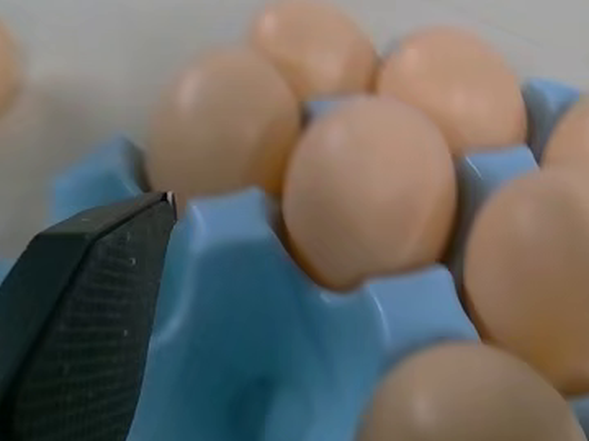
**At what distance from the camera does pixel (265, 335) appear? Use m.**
0.150

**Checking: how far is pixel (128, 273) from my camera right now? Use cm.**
8.6

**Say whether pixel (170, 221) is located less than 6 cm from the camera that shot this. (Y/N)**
N

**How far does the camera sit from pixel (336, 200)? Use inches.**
5.8

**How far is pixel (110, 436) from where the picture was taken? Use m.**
0.080

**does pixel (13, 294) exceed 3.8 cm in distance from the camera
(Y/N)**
Y

